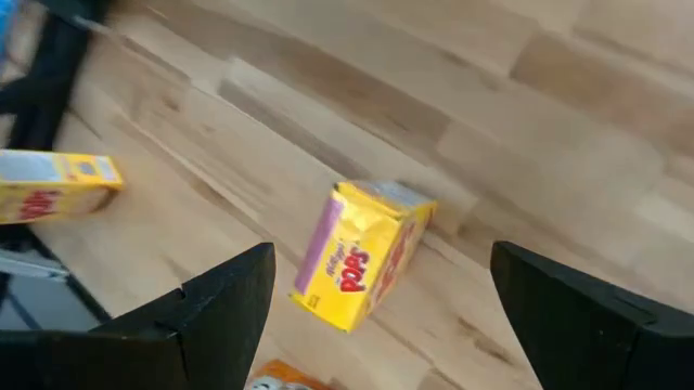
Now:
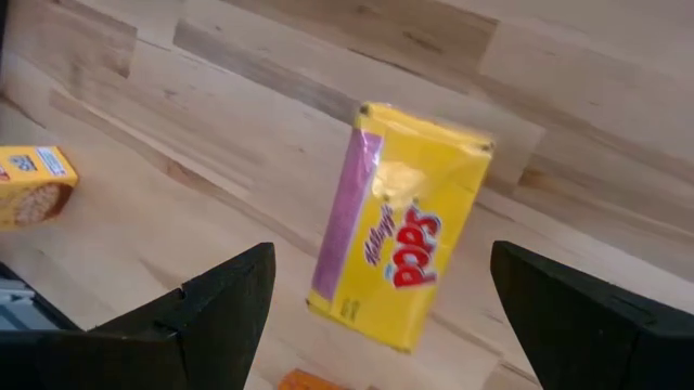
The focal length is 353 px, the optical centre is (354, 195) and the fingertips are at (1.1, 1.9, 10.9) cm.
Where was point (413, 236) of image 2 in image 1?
[353, 262]
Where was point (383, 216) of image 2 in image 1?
[338, 248]
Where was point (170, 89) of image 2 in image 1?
[209, 126]
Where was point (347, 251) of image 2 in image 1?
[316, 266]
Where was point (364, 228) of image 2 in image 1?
[327, 254]
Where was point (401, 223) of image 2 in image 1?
[347, 254]
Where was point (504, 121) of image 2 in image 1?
[450, 188]
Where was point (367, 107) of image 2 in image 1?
[338, 185]
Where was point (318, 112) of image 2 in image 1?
[316, 160]
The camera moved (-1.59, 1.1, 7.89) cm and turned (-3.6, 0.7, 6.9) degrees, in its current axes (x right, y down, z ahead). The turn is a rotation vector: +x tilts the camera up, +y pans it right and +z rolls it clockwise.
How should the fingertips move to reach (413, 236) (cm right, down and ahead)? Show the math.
Same point in image 1: (353, 262)
Lens distortion: small
With the camera's turn undone = (353, 262) rotated by (3.6, -0.7, -6.9) degrees = (355, 239)
Shift in x = 355 - 413 = -58 px
Pixels from centre = 355 - 354 = 1 px
Depth = (focal length · move right - pixels from centre · move ahead) / shift = (353 · (-1.59) - 1 · 7.89) / (-58) = (-561.27 - 7.89) / (-58) = -569.16 / (-58) = 9.8 cm
Right of the camera = (x - centre x) · depth / focal length = (413 - 354) · 9.8 / 353 = 1.6 cm
Down from the camera = (y - centre y) · depth / focal length = (236 - 195) · 9.8 / 353 = 1.1 cm
From the fingertips = (right, down, depth) - fingertips = (1.6, 1.1, 9.8) - (1.1, 1.9, 10.9) = (0.5, -0.8, -1.1) cm
Between the fingers? maybe
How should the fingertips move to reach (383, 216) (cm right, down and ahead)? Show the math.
Same point in image 1: (338, 248)
Lens distortion: small
With the camera's turn undone = (338, 248) rotated by (3.6, -0.7, -6.9) degrees = (339, 227)
Shift in x = 339 - 383 = -44 px
Pixels from centre = 339 - 354 = -15 px
Depth = (focal length · move right - pixels from centre · move ahead) / shift = (353 · (-1.59) - (-15) · 7.89) / (-44) = (-561.27 - (-118.35)) / (-44) = -442.92 / (-44) = 10.1 cm
Right of the camera = (x - centre x) · depth / focal length = (383 - 354) · 10.1 / 353 = 0.8 cm
Down from the camera = (y - centre y) · depth / focal length = (216 - 195) · 10.1 / 353 = 0.6 cm
From the fingertips = (right, down, depth) - fingertips = (0.8, 0.6, 10.1) - (1.1, 1.9, 10.9) = (-0.3, -1.3, -0.8) cm
Between the fingers? maybe
